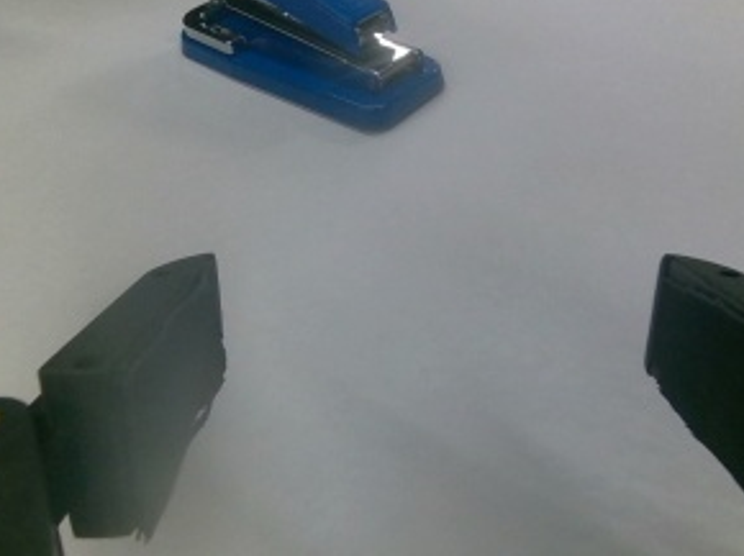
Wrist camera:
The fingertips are 4.3 centimeters off the table.
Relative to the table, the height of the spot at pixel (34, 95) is 0.0 centimeters.
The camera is 13.0 centimeters above the table.
